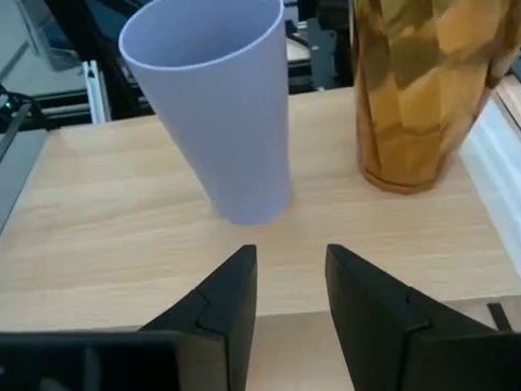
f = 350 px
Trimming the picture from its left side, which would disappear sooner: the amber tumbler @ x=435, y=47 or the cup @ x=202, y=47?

The cup.

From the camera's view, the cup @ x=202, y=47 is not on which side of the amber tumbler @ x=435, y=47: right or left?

Right.

